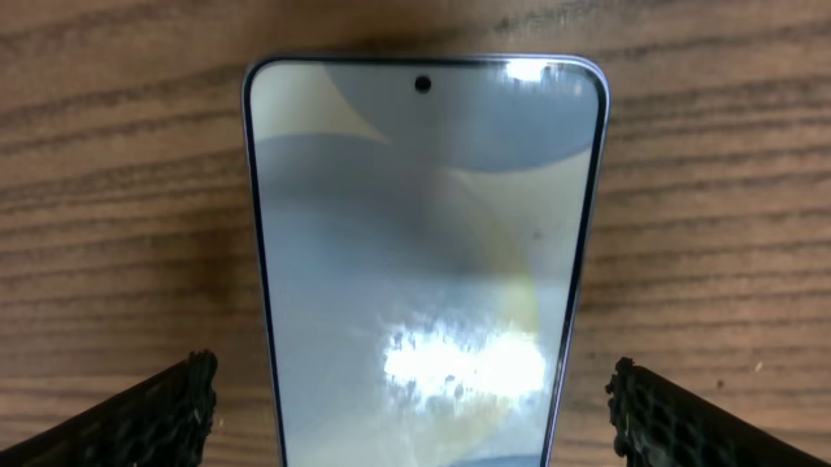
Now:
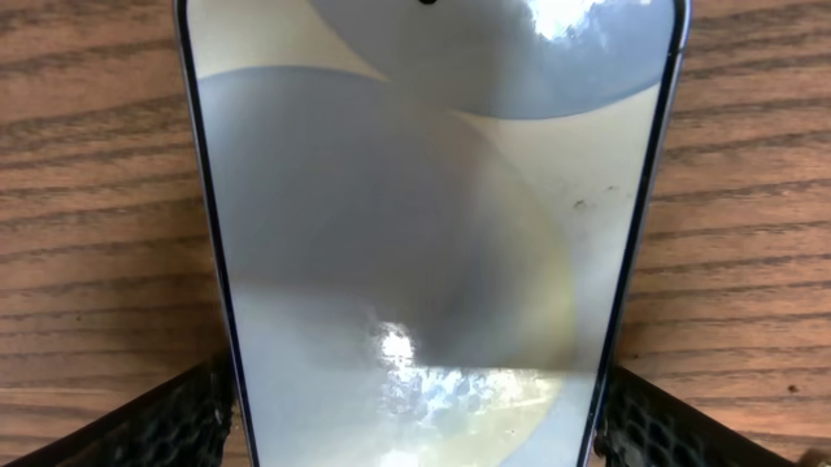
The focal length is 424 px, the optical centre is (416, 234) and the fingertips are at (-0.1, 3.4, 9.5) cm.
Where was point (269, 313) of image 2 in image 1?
[302, 318]
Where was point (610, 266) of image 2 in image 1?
[561, 282]
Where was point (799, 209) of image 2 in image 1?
[712, 239]
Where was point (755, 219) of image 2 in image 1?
[677, 246]
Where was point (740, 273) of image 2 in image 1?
[670, 288]
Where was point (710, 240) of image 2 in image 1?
[643, 262]
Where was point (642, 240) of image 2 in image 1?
[586, 262]
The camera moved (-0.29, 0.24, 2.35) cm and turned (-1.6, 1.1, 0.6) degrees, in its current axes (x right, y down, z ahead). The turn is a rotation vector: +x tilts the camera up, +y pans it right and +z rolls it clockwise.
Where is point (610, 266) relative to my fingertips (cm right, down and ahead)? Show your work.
Same point in image 1: (561, 282)
Lens distortion: small
Without the rotation = (561, 282) rotated by (1.6, -1.1, -0.6) degrees = (552, 268)
Disparity in x = 552 - 610 = -58 px
Pixels from centre = 552 - 416 = 136 px
Depth = (focal length * move right - pixels from centre * move ahead) / disparity = (424 * (-0.29) - 136 * 2.35) / (-58) = (-122.96 - 319.6) / (-58) = -442.56 / (-58) = 7.6 cm
Right of the camera = (x - centre x) * depth / focal length = (610 - 416) * 7.6 / 424 = 3.5 cm
Down from the camera = (y - centre y) * depth / focal length = (266 - 234) * 7.6 / 424 = 0.6 cm
From the fingertips = (right, down, depth) - fingertips = (3.5, 0.6, 7.6) - (-0.1, 3.4, 9.5) = (3.6, -2.8, -1.9) cm
Would closing now pinch that exact spot? no
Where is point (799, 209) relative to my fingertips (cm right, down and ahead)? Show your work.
Same point in image 1: (712, 239)
Lens distortion: small
Without the rotation = (712, 239) rotated by (1.6, -1.1, -0.6) degrees = (700, 224)
Disparity in x = 700 - 799 = -99 px
Pixels from centre = 700 - 416 = 284 px
Depth = (focal length * move right - pixels from centre * move ahead) / disparity = (424 * (-0.29) - 284 * 2.35) / (-99) = (-122.96 - 667.4) / (-99) = -790.36 / (-99) = 8.0 cm
Right of the camera = (x - centre x) * depth / focal length = (799 - 416) * 8.0 / 424 = 7.2 cm
Down from the camera = (y - centre y) * depth / focal length = (209 - 234) * 8.0 / 424 = -0.5 cm
From the fingertips = (right, down, depth) - fingertips = (7.2, -0.5, 8.0) - (-0.1, 3.4, 9.5) = (7.3, -3.9, -1.5) cm
Would closing now pinch that exact spot? no
